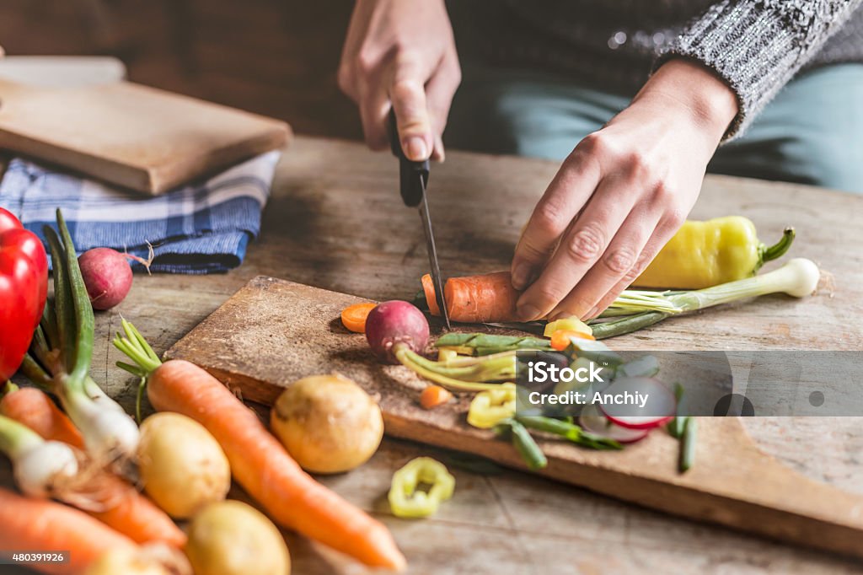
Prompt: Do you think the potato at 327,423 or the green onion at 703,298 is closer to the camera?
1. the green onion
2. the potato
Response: 2.

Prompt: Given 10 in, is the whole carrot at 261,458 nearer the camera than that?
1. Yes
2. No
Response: 2.

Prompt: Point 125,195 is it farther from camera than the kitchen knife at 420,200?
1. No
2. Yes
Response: 2.

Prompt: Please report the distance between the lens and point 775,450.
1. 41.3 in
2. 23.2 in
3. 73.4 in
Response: 2.

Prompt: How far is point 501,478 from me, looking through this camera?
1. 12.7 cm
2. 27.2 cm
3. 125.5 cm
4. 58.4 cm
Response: 4.

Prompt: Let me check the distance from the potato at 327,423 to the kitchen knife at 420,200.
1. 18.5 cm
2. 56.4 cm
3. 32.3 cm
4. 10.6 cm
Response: 1.

